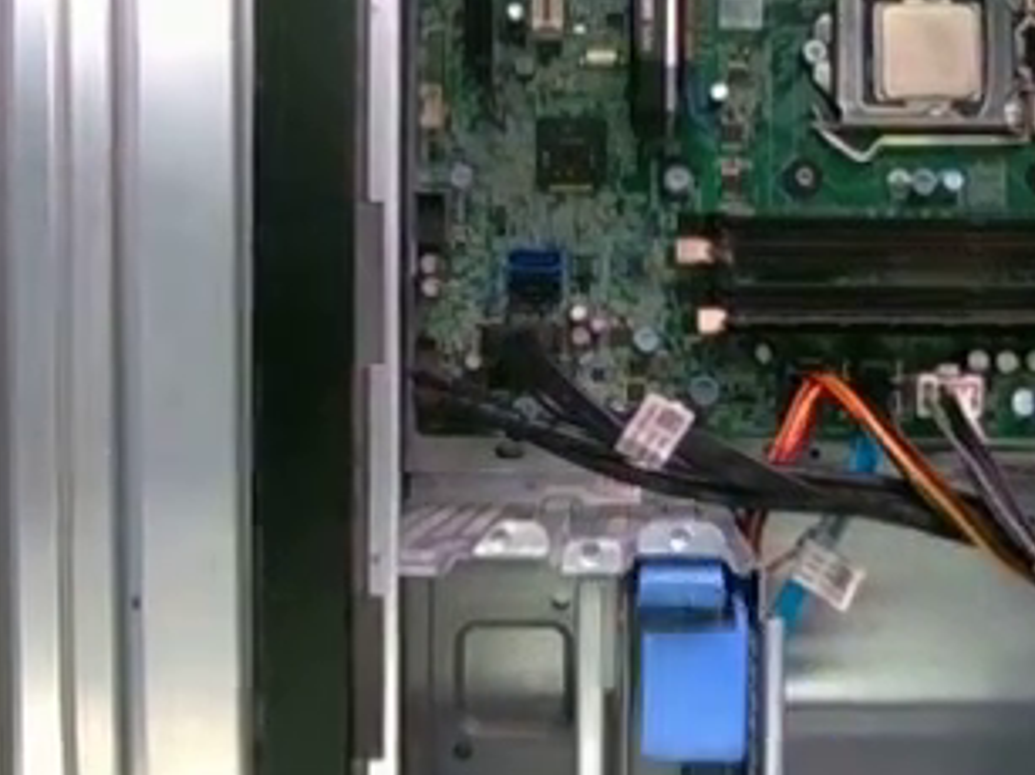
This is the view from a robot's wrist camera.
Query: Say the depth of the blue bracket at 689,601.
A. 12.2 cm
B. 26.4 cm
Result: B
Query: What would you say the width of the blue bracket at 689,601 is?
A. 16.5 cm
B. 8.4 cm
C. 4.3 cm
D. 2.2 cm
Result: D
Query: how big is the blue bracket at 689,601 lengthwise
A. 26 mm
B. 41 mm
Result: B
